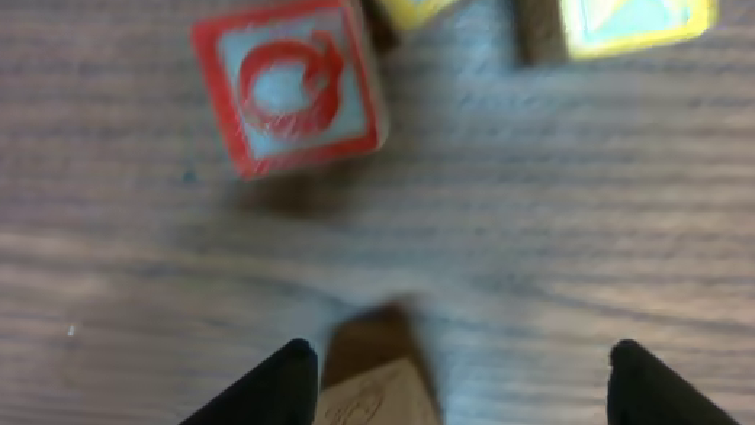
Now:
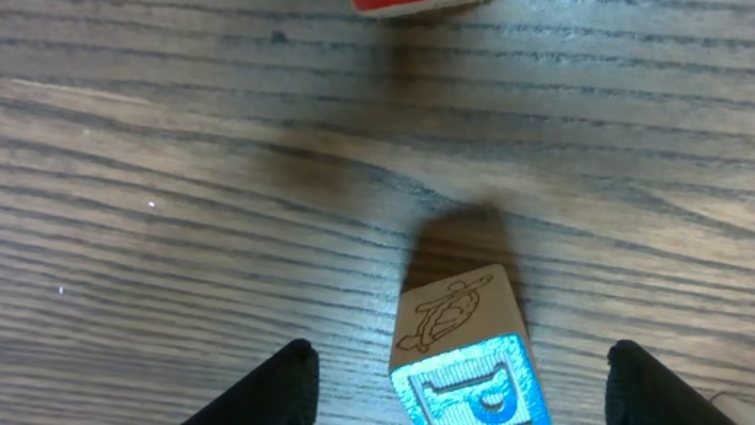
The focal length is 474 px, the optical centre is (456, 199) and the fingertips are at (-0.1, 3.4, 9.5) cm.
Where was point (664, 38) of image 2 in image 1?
[524, 159]
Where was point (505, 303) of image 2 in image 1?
[407, 398]
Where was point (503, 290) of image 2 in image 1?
[406, 385]
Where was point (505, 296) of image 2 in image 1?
[408, 391]
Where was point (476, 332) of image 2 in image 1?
out of view
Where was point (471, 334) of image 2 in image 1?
out of view
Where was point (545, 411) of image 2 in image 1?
out of view
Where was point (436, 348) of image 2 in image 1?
out of view
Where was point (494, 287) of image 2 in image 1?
[398, 383]
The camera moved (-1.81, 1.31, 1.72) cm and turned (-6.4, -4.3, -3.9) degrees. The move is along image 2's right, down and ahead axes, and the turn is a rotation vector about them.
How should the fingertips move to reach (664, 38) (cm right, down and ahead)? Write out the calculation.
Same point in image 1: (524, 159)
Lens distortion: small
With the camera's turn undone = (524, 159) rotated by (6.4, 4.3, 3.9) degrees = (567, 110)
Disparity in x = 567 - 664 = -97 px
Pixels from centre = 567 - 456 = 111 px
Depth = (focal length * move right - pixels from centre * move ahead) / disparity = (474 * (-1.81) - 111 * 1.72) / (-97) = (-857.94 - 190.92) / (-97) = -1048.86 / (-97) = 10.8 cm
Right of the camera = (x - centre x) * depth / focal length = (664 - 456) * 10.8 / 474 = 4.7 cm
Down from the camera = (y - centre y) * depth / focal length = (38 - 199) * 10.8 / 474 = -3.7 cm
Offset = (right, down, depth) - fingertips = (4.7, -3.7, 10.8) - (-0.1, 3.4, 9.5) = (4.8, -7.1, 1.3) cm
If I closed now, would that point be between the fingertips? no
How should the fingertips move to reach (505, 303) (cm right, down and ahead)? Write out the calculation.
Same point in image 1: (407, 398)
Lens distortion: small
With the camera's turn undone = (407, 398) rotated by (6.4, 4.3, 3.9) degrees = (433, 335)
Disparity in x = 433 - 505 = -72 px
Pixels from centre = 433 - 456 = -23 px
Depth = (focal length * move right - pixels from centre * move ahead) / disparity = (474 * (-1.81) - (-23) * 1.72) / (-72) = (-857.94 - (-39.56)) / (-72) = -818.38 / (-72) = 11.4 cm
Right of the camera = (x - centre x) * depth / focal length = (505 - 456) * 11.4 / 474 = 1.2 cm
Down from the camera = (y - centre y) * depth / focal length = (303 - 199) * 11.4 / 474 = 2.5 cm
Offset = (right, down, depth) - fingertips = (1.2, 2.5, 11.4) - (-0.1, 3.4, 9.5) = (1.3, -0.9, 1.9) cm
If I closed now, would that point be between the fingertips? no
